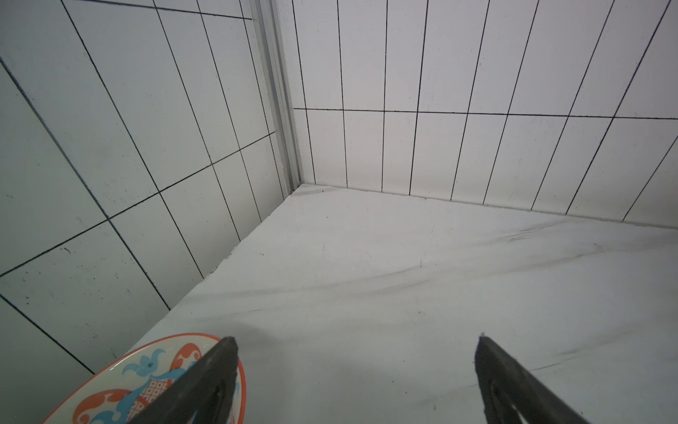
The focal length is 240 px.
point column 600, row 94 camera distance	32 cm.
point column 575, row 110-point column 343, row 182 closer to camera	Point column 575, row 110.
point column 474, row 236 camera depth	34 cm.
point column 202, row 142 camera range	33 cm.
